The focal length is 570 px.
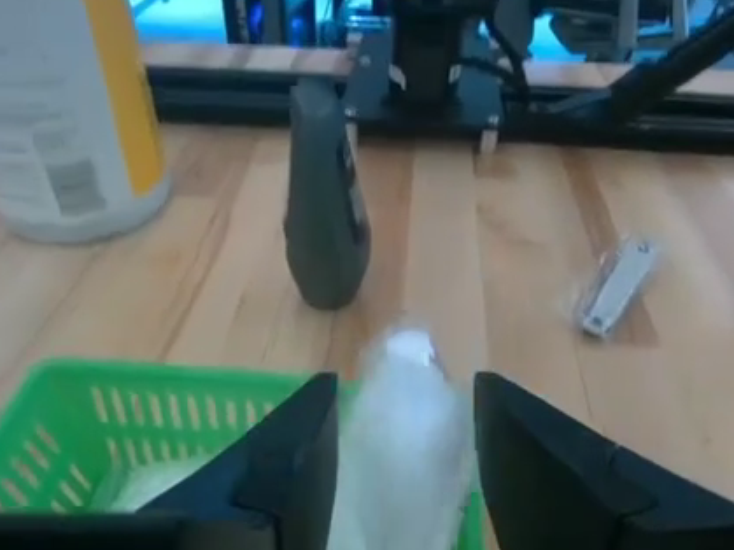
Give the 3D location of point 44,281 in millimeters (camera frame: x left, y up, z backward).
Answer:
(183, -4, -319)

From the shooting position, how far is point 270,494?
60 mm

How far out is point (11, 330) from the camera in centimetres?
28.9

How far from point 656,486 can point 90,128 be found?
0.324 meters

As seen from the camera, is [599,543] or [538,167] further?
[538,167]

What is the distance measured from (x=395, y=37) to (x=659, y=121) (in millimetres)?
216

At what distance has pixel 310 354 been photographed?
280 mm

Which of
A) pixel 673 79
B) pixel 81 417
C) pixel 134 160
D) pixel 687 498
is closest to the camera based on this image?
pixel 687 498

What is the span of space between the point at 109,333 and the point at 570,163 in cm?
33.9

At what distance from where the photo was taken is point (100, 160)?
32.1 cm

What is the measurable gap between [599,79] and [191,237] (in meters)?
0.415

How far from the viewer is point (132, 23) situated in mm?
319

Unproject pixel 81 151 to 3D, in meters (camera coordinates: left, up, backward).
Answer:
(0.158, 0.068, -0.313)

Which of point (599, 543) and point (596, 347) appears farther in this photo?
point (596, 347)

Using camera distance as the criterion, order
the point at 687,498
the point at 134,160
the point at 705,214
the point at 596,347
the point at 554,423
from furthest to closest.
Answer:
the point at 705,214 > the point at 134,160 > the point at 596,347 > the point at 554,423 > the point at 687,498

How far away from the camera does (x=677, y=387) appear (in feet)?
0.874

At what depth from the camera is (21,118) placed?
294mm

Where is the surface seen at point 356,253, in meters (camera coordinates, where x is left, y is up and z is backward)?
(0.005, 0.011, -0.283)

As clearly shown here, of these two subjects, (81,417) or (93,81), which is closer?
(81,417)

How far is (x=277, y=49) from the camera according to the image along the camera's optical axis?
60.7 centimetres

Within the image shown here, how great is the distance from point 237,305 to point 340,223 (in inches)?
3.16

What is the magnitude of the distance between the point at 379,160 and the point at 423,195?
0.056 metres

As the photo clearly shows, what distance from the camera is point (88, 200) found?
329mm
